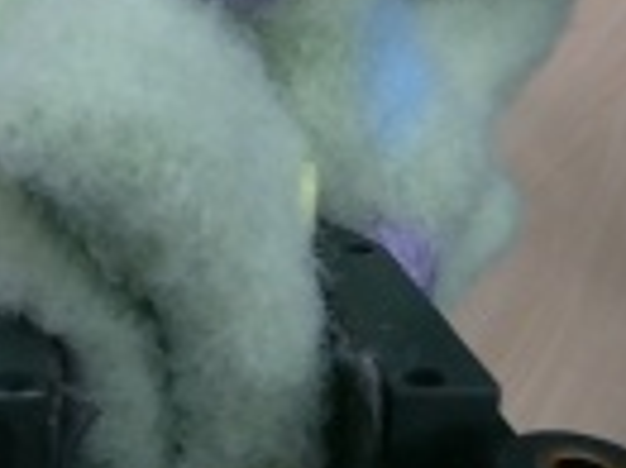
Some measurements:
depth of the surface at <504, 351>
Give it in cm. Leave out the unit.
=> 32.6
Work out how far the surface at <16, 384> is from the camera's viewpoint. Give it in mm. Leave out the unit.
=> 70
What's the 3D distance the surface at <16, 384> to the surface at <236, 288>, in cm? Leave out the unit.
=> 1.7
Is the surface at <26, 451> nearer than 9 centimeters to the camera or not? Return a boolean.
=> True
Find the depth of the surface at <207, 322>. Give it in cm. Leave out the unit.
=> 7.5
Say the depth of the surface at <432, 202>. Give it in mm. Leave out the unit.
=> 118
